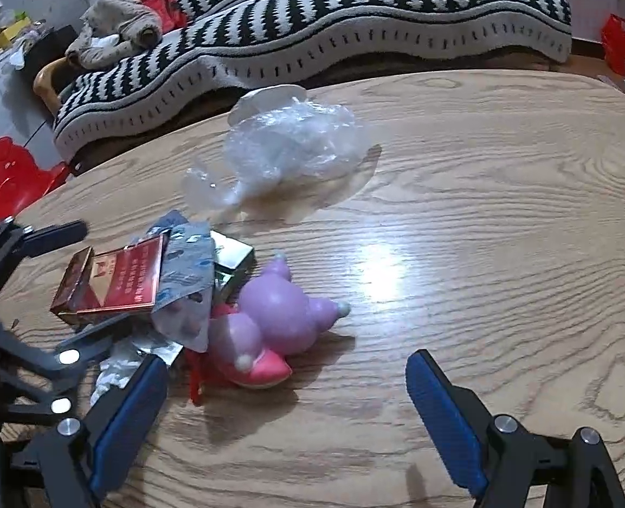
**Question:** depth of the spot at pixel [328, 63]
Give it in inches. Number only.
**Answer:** 28.1

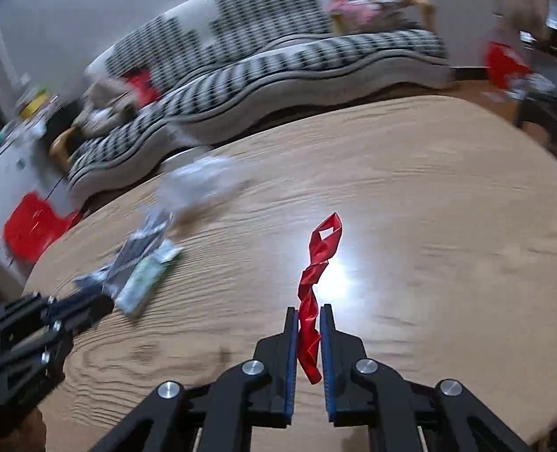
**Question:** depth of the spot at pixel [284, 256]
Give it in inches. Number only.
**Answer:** 10.5

